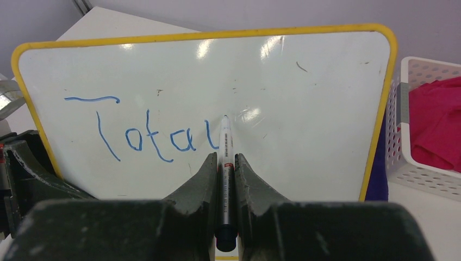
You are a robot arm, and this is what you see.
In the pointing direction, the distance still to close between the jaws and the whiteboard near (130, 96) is 3.6 inches.
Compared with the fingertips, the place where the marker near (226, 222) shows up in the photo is lower.
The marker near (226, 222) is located 2.4 inches from the end effector's fingertips.
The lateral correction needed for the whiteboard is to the left.
